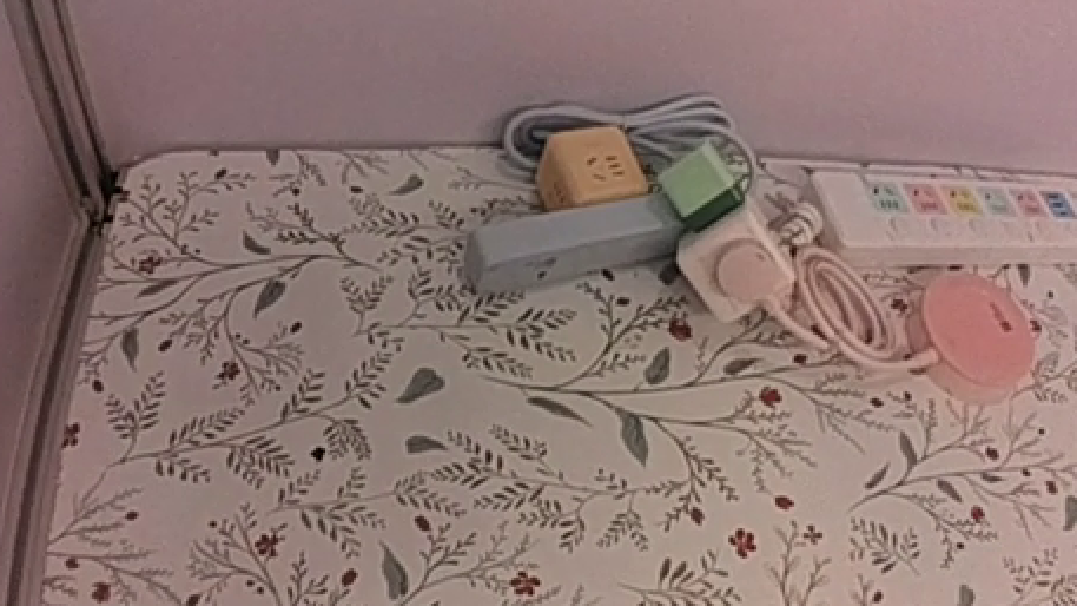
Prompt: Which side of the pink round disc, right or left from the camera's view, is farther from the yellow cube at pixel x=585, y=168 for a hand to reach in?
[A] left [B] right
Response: [B] right

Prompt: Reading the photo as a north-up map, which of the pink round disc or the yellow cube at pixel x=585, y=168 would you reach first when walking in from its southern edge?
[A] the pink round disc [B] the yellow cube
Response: [A] the pink round disc

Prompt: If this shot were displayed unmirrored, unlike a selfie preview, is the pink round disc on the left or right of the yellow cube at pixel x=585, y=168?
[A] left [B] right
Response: [B] right

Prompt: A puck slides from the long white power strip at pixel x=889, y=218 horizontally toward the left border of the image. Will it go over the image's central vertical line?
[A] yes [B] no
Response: [A] yes

